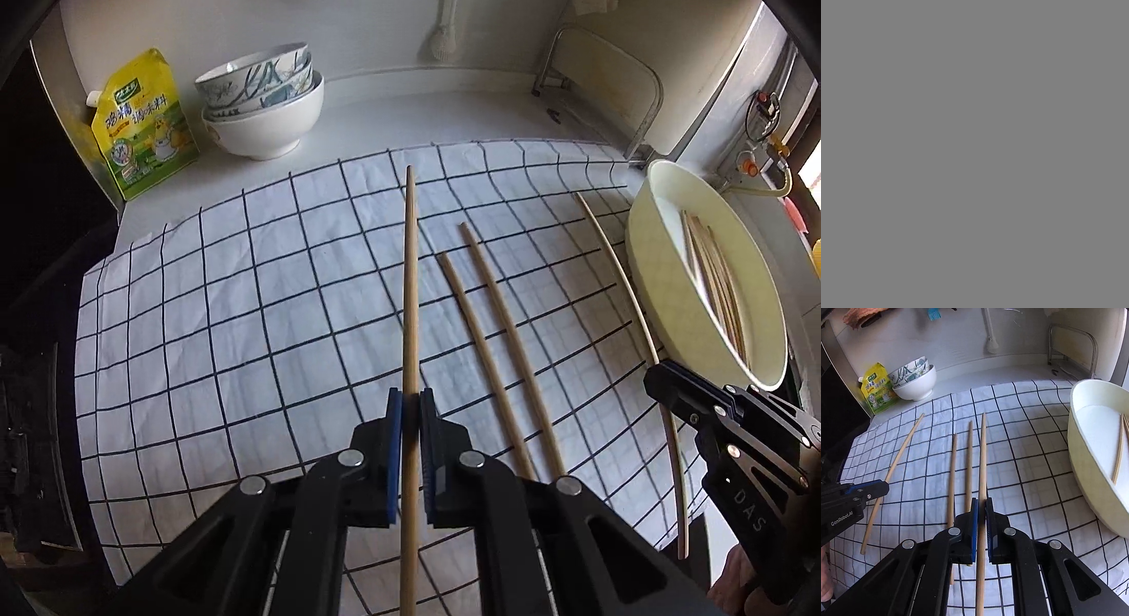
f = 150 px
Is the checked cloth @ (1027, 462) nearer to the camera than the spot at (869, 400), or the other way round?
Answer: Looks like the checked cloth @ (1027, 462).
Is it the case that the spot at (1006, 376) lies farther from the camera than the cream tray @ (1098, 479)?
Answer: yes
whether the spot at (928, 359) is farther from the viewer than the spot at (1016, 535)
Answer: yes
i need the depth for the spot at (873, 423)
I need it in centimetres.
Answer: About 41.2cm.
